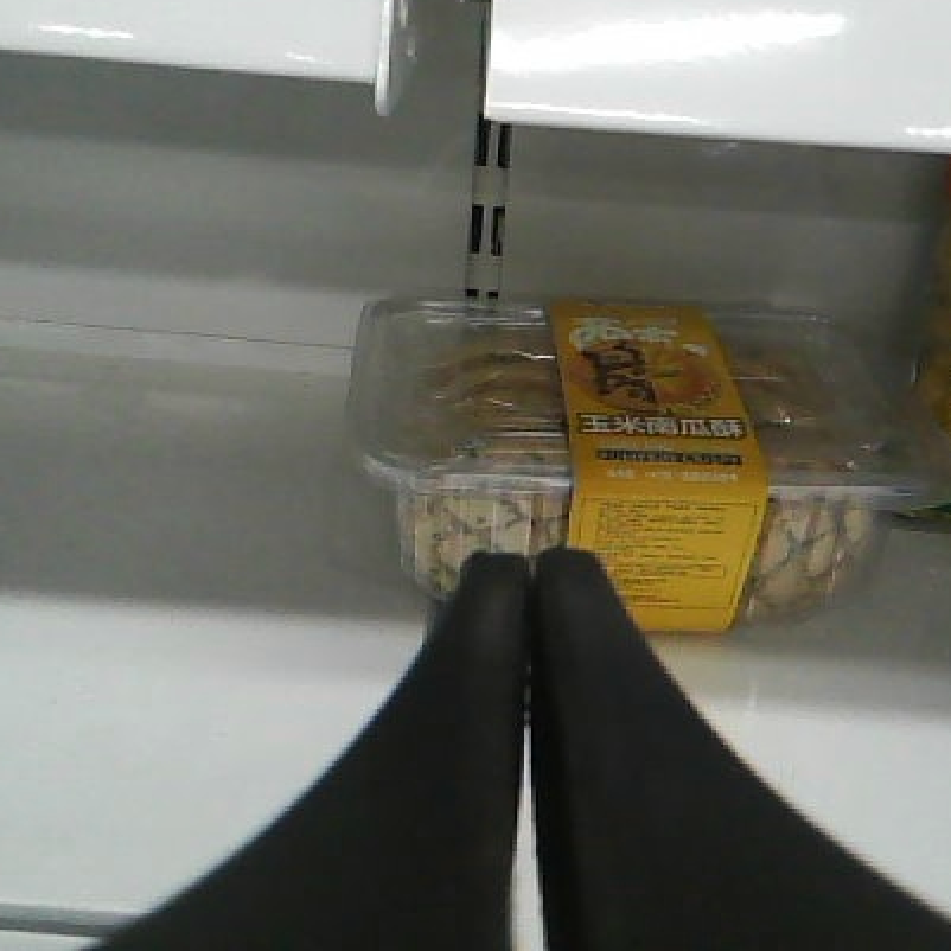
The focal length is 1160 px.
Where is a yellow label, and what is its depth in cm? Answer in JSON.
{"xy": [669, 470], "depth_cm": 43.7}
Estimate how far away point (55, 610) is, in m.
0.48
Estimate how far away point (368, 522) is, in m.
0.55
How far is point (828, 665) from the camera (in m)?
0.48
